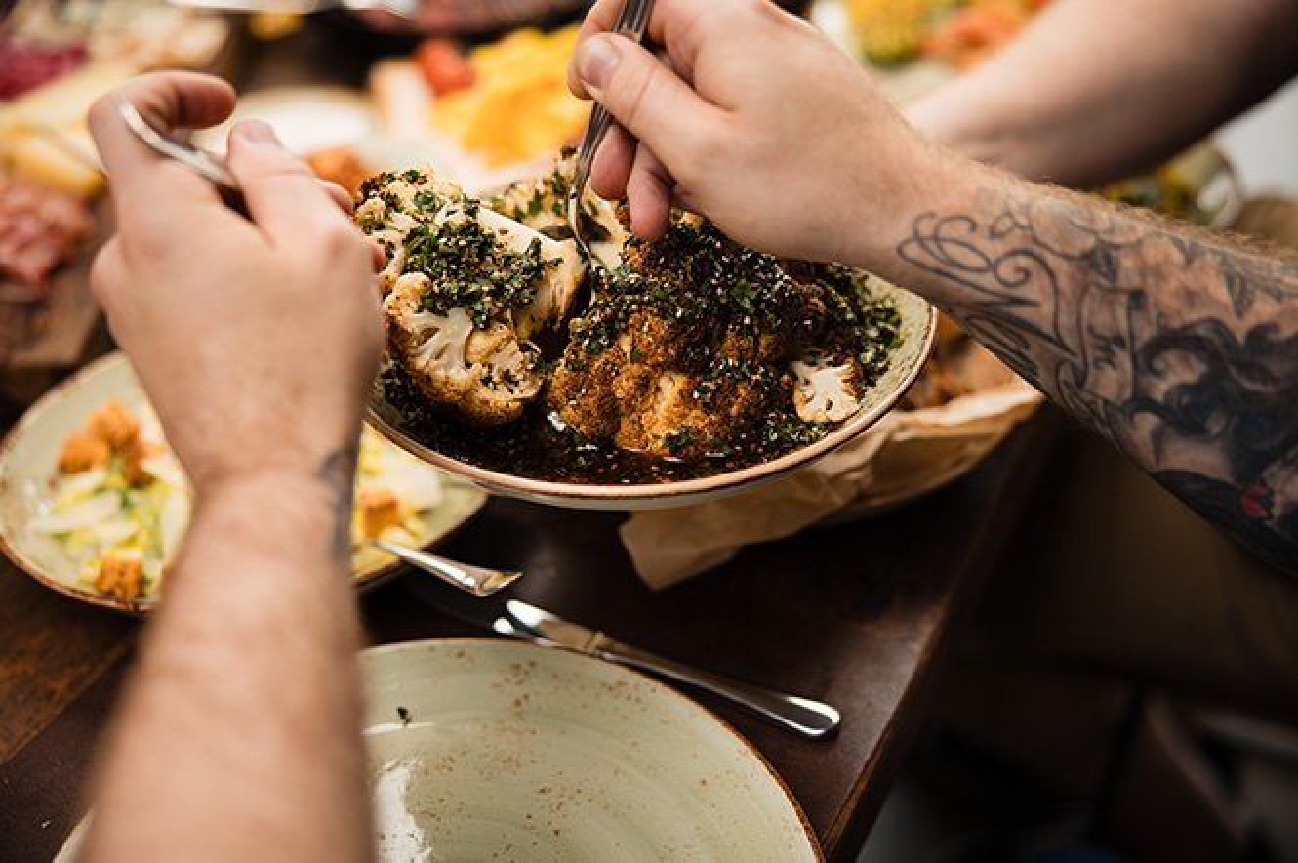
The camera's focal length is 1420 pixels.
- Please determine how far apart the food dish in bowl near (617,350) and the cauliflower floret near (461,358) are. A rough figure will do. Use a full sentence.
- The cauliflower floret near (461,358) lies at a distance from the food dish in bowl near (617,350) of about 7 cm.
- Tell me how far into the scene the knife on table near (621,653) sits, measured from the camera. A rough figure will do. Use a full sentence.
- From the lens, the knife on table near (621,653) is about 67 cm away.
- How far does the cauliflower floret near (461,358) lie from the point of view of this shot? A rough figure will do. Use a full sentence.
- In this image, the depth of the cauliflower floret near (461,358) is roughly 62 cm.
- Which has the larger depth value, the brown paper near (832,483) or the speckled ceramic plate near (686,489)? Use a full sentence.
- Of the brown paper near (832,483) and the speckled ceramic plate near (686,489), the one with the larger depth is the brown paper.
